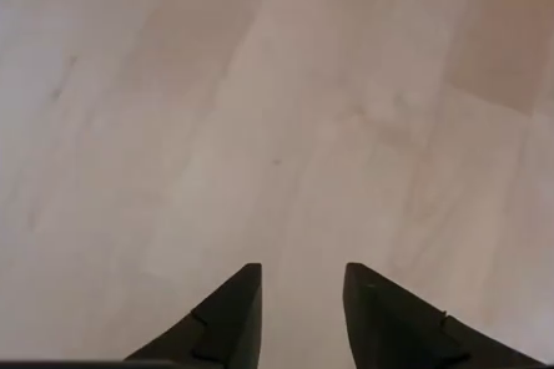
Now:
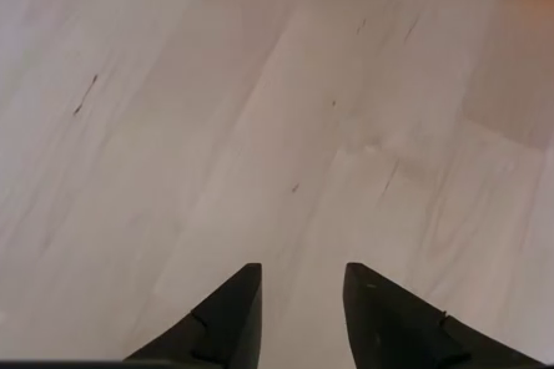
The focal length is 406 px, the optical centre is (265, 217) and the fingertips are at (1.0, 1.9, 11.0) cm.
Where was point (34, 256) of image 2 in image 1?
[17, 242]
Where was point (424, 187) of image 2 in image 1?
[408, 158]
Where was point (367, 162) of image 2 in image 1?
[351, 134]
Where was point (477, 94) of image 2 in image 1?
[459, 59]
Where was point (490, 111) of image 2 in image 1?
[474, 76]
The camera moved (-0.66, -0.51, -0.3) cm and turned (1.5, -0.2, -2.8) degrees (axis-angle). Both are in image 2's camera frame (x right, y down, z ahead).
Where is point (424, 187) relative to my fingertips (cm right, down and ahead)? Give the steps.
Match in image 1: (408, 158)
Lens distortion: small
With the camera's turn undone = (408, 158) rotated by (-1.5, 0.2, 2.8) degrees = (412, 176)
Parallax in x = 412 - 424 = -12 px
Pixels from centre = 412 - 265 = 147 px
Depth = (focal length * move right - pixels from centre * move ahead) / parallax = (406 * (-0.66) - 147 * (-0.3)) / (-12) = (-267.96 - (-44.1)) / (-12) = -223.86 / (-12) = 18.7 cm
Right of the camera = (x - centre x) * depth / focal length = (424 - 265) * 18.7 / 406 = 7.3 cm
Down from the camera = (y - centre y) * depth / focal length = (187 - 217) * 18.7 / 406 = -1.4 cm
From the fingertips = (right, down, depth) - fingertips = (7.3, -1.4, 18.7) - (1.0, 1.9, 11.0) = (6.3, -3.3, 7.7) cm
Between the fingers? no
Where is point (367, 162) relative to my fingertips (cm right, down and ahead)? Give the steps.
Match in image 1: (351, 134)
Lens distortion: small, but the shift is too small to rely on once the turn is undone
Estimated depth ≈ 18.5 cm
Right of the camera = (x - centre x) * depth / focal length = (367 - 265) * 18.5 / 406 = 4.6 cm
Down from the camera = (y - centre y) * depth / focal length = (162 - 217) * 18.5 / 406 = -2.5 cm
From the fingertips = (right, down, depth) - fingertips = (4.6, -2.5, 18.5) - (1.0, 1.9, 11.0) = (3.6, -4.4, 7.5) cm
Between the fingers? no
